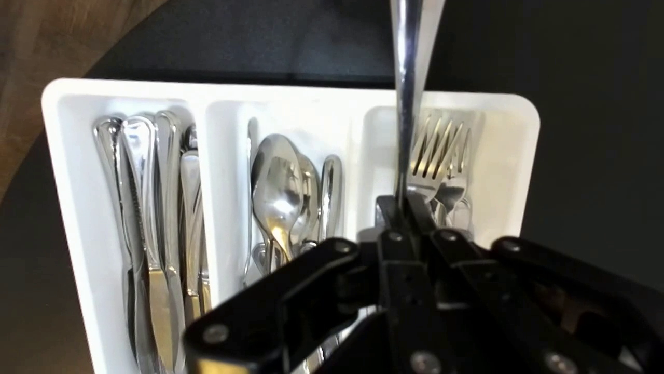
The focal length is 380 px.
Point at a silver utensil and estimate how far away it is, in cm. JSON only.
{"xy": [275, 168], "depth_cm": 26.5}
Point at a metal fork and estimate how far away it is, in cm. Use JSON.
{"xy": [437, 135], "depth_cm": 25.3}
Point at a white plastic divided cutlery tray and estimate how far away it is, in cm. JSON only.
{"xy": [337, 121], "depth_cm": 25.7}
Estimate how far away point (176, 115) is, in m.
0.264
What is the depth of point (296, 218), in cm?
27.1
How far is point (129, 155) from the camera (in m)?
0.266
